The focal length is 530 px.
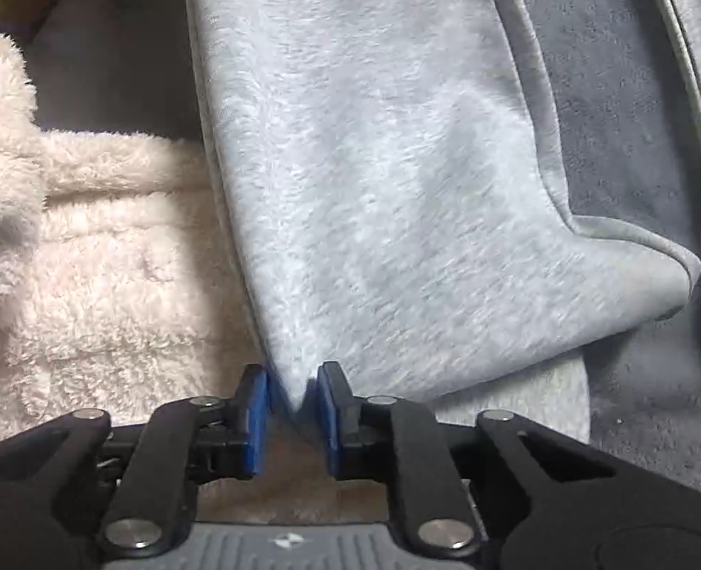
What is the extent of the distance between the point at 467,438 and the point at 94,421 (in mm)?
69

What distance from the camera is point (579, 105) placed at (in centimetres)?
29.6

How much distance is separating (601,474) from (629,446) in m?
0.28

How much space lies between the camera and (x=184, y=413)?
92mm

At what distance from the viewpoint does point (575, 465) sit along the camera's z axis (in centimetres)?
8.2

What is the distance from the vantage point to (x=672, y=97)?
29.1 centimetres

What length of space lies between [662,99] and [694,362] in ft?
0.57

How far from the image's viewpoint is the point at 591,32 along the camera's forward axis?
0.953ft

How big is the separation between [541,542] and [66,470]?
6.9 centimetres

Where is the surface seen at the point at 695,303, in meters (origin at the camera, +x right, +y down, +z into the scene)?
(0.232, 0.013, 0.301)

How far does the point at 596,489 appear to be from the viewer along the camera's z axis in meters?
0.07

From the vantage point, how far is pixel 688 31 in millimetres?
285

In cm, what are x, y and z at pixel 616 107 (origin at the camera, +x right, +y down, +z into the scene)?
(17.2, -11.0, 29.5)

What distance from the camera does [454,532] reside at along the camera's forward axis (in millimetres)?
63

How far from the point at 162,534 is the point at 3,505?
0.079 ft

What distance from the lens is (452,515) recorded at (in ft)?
0.22

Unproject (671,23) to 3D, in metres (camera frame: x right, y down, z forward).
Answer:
(0.227, -0.176, 0.285)
